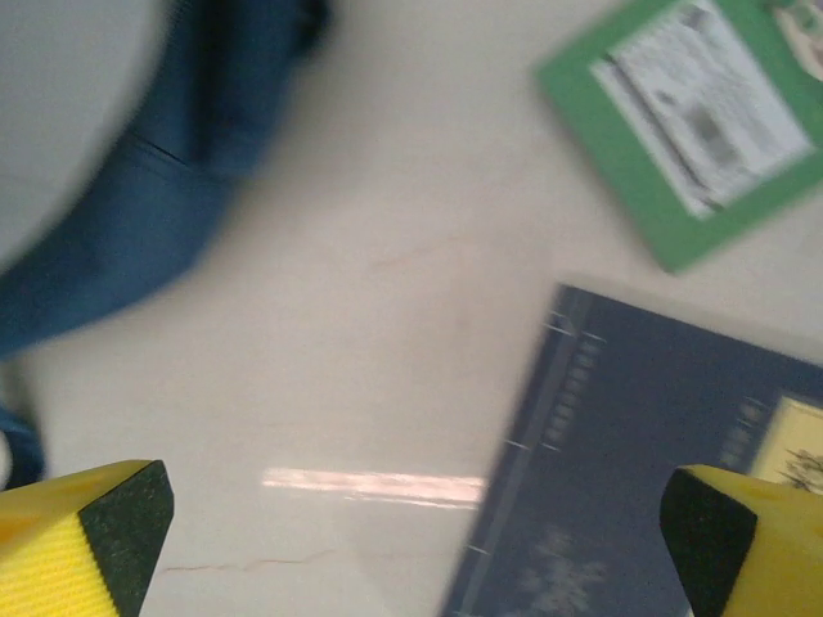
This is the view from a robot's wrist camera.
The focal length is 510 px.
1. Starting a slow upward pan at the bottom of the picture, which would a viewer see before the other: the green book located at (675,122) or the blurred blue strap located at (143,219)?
The blurred blue strap.
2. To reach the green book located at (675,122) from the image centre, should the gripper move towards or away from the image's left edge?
Away from.
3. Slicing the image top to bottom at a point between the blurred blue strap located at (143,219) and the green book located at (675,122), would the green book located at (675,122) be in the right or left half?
Right.
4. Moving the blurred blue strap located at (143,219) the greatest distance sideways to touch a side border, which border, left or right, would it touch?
Right.
